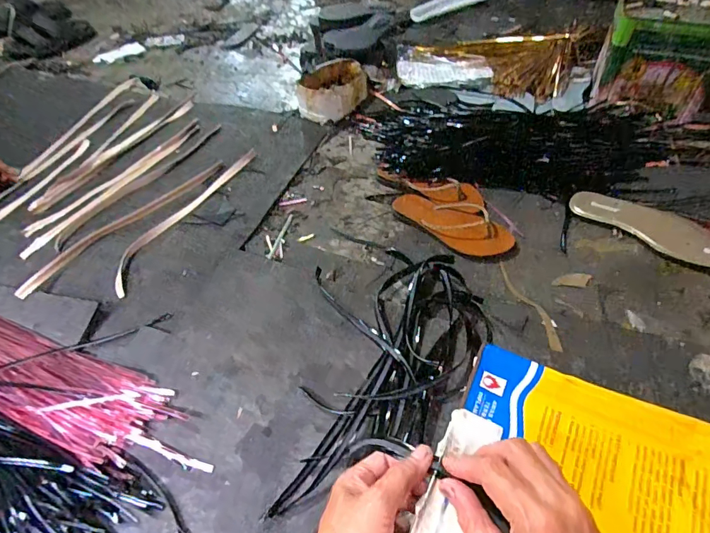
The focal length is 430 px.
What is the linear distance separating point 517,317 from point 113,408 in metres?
0.61

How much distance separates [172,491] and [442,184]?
0.71 m

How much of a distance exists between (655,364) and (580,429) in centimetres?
38.4

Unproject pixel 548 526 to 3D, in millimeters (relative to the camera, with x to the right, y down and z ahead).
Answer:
(114, 152, 252)

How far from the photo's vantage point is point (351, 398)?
0.61m

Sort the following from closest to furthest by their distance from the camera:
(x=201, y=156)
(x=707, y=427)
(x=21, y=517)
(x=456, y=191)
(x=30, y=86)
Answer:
(x=707, y=427) < (x=21, y=517) < (x=456, y=191) < (x=201, y=156) < (x=30, y=86)

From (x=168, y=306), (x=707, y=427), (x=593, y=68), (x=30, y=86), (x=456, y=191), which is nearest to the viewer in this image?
(x=707, y=427)

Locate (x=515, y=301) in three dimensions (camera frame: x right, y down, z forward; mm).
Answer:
(267, 58, 713)

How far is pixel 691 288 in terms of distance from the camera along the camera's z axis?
718mm

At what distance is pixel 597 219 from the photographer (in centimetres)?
82.1

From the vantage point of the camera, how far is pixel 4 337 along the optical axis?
742 millimetres

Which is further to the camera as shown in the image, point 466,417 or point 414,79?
point 414,79

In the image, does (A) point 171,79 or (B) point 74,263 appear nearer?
(B) point 74,263

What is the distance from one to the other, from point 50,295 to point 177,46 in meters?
1.07

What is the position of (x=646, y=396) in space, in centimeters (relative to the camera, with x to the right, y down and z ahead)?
(39.8, 17.7, 58.1)

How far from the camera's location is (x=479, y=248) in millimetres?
788

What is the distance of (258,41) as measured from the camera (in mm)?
1465

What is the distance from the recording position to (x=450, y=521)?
31.7 cm

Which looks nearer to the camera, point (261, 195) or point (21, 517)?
point (21, 517)

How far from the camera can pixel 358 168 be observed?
0.98 metres

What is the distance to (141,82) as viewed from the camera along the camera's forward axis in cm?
129.8

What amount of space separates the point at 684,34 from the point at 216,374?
3.720 ft

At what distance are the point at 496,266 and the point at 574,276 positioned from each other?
13.5cm
